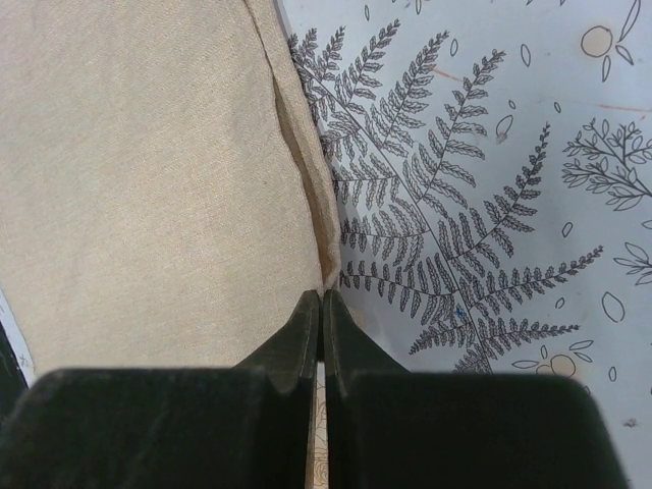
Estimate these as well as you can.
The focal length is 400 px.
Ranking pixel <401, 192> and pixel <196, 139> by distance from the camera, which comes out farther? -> pixel <196, 139>
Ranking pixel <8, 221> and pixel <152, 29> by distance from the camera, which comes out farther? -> pixel <8, 221>
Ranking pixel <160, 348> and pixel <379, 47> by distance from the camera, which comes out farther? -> pixel <160, 348>
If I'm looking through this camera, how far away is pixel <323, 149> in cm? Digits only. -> 16.2
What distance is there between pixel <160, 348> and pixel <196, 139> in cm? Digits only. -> 11.6
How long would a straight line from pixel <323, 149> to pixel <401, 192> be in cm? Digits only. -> 3.7
